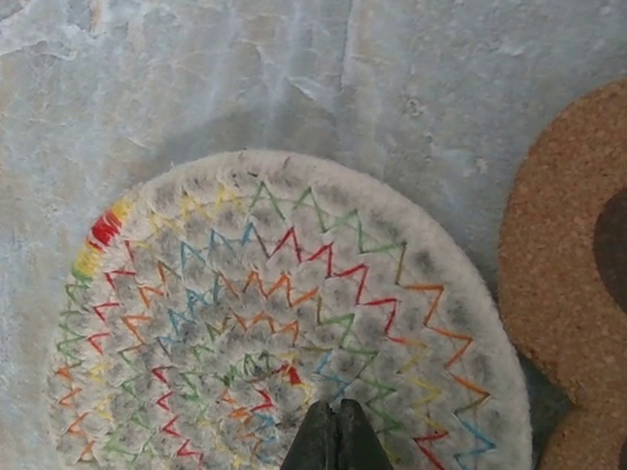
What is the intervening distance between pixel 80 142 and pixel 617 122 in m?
0.110

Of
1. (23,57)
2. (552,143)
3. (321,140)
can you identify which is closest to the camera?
(552,143)

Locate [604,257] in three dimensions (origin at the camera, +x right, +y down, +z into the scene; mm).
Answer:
(43, 3, 73)

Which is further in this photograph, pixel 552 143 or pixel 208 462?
pixel 208 462

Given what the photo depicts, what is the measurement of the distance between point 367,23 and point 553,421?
7.6 centimetres

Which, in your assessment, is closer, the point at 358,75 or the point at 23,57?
the point at 358,75

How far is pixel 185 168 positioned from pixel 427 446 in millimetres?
67

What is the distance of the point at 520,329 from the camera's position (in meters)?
0.079

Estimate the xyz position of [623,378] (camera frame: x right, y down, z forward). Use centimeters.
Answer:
(4.7, 2.2, 7.4)

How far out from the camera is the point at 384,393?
9.0 cm

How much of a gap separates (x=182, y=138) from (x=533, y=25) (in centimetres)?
7.0

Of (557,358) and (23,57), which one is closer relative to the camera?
(557,358)

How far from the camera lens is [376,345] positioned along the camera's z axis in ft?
0.293

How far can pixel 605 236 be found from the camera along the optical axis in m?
0.073

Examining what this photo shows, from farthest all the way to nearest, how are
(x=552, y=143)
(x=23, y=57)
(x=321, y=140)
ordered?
(x=23, y=57) > (x=321, y=140) > (x=552, y=143)

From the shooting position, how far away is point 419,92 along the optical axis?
8.8 centimetres

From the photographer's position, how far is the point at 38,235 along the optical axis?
0.131m

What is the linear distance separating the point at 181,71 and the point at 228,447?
0.080 metres

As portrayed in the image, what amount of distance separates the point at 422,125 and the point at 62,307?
0.091 meters

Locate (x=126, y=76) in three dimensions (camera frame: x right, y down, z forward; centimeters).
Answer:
(-4.1, -3.5, 11.3)

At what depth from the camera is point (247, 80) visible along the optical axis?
0.331 ft

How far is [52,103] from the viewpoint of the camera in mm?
123

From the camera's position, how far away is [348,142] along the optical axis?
9.4 cm
